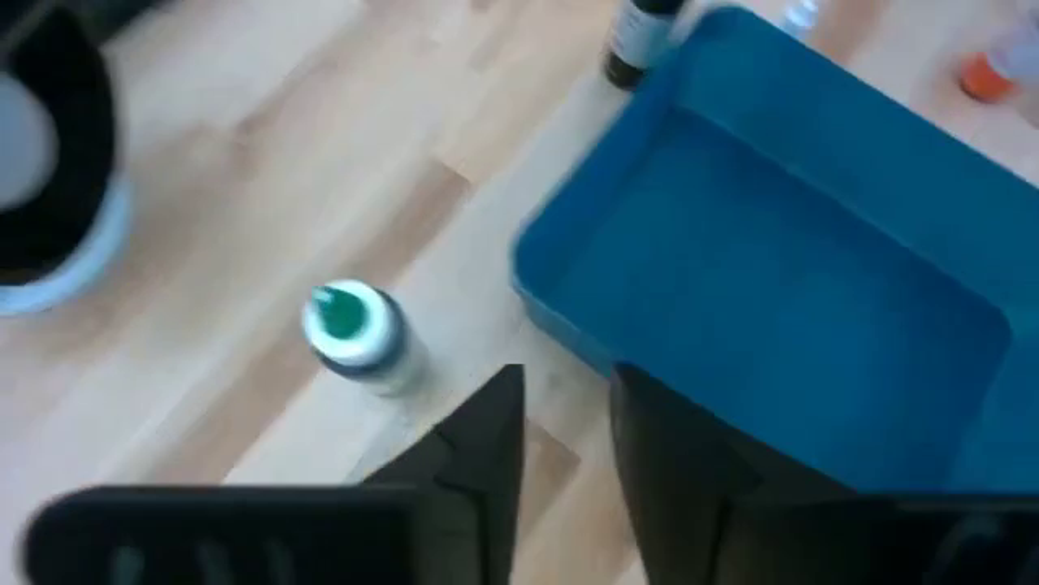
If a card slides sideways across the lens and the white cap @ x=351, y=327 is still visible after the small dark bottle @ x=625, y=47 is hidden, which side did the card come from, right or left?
Right.
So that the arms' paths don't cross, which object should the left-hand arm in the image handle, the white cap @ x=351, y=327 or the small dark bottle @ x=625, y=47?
The white cap.
